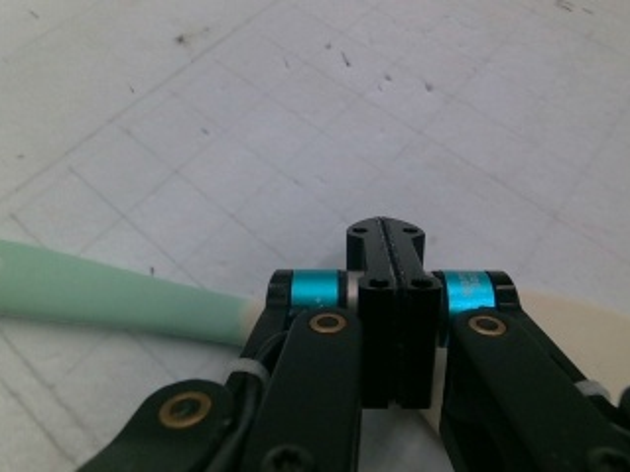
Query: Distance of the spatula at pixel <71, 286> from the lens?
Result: Close to 9.5cm.
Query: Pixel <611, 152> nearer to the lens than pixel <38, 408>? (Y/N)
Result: N.
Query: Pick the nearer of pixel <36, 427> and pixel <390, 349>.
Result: Closer: pixel <390, 349>
